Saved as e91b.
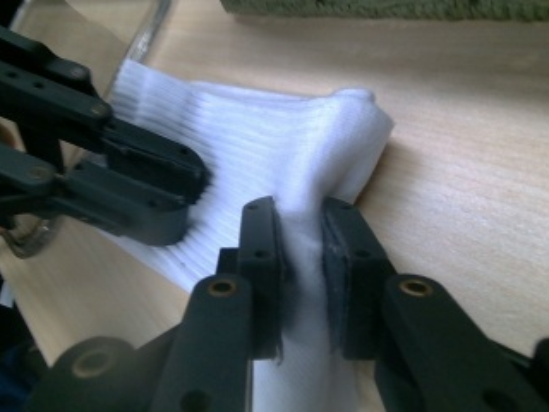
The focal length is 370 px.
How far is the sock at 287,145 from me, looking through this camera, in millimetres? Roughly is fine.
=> 104 mm
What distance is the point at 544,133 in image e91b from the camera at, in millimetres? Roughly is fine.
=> 95 mm
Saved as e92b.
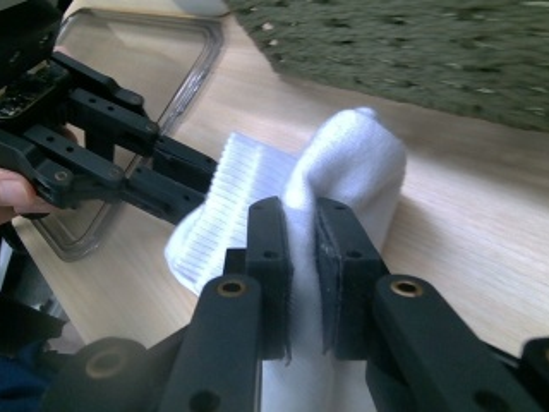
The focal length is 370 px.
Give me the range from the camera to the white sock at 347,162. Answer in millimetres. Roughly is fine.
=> 111 mm
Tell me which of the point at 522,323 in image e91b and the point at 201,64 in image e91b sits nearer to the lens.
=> the point at 522,323 in image e91b
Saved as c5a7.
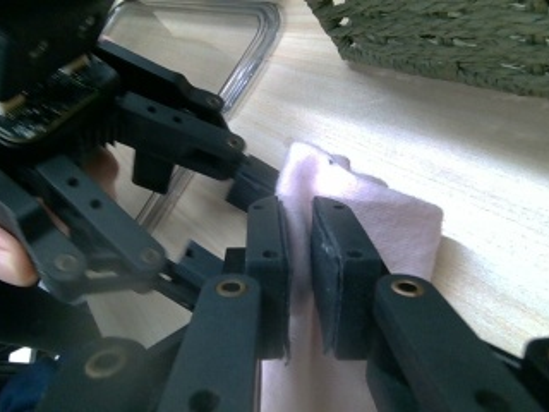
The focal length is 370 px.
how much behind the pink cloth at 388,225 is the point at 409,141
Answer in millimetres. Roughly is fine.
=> 56 mm
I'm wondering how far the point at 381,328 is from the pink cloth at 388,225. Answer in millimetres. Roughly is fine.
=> 33 mm
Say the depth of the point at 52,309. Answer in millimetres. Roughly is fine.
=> 443 mm
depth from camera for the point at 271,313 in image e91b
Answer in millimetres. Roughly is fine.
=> 72 mm
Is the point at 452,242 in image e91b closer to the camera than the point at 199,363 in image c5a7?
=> no
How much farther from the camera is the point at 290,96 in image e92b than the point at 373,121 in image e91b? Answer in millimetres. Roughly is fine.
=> 120 mm
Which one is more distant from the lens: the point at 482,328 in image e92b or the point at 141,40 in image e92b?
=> the point at 141,40 in image e92b
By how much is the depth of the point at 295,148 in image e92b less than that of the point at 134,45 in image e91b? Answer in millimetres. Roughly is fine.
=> 31 mm
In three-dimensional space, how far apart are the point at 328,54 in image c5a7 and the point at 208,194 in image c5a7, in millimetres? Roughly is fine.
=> 98 mm
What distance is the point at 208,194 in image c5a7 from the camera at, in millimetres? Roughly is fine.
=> 208 mm
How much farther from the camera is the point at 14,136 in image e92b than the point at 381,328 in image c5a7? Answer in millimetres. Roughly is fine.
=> 102 mm
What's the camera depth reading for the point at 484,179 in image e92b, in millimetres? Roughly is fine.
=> 143 mm
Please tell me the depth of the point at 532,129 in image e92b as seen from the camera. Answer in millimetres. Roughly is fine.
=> 139 mm
